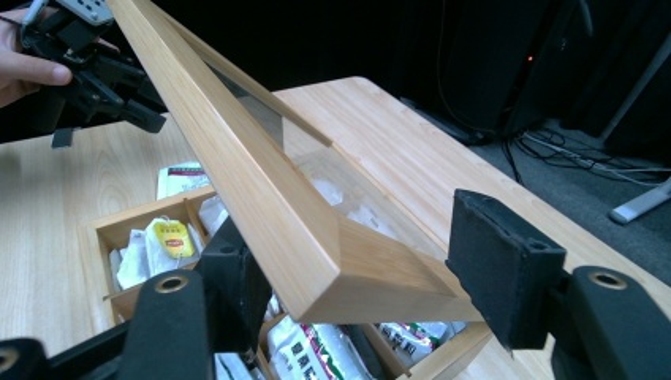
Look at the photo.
In camera coordinates, the point at (x=166, y=157) has a depth of 45.2 centimeters.
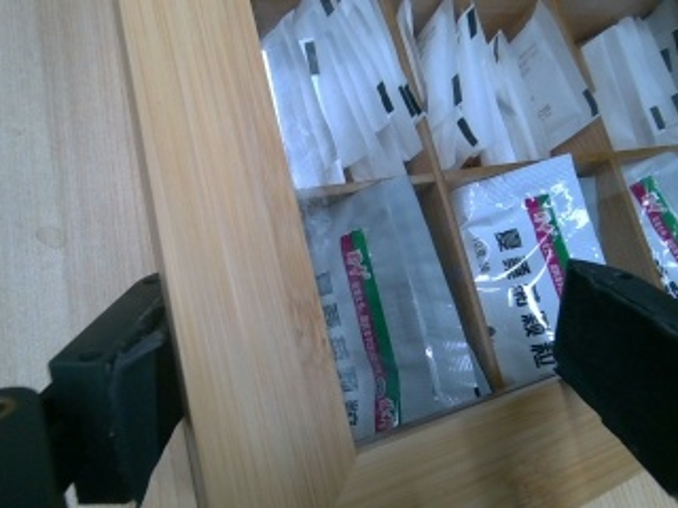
In camera coordinates, the point at (x=352, y=392) has a depth of 11.9 centimeters.
